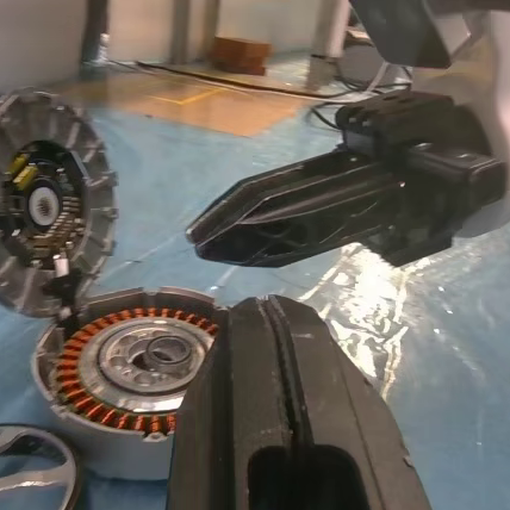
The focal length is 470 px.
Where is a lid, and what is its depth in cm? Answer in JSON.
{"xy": [36, 181], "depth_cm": 19.0}
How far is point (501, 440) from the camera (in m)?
0.22
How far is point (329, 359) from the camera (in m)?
0.07
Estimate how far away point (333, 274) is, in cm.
32.7
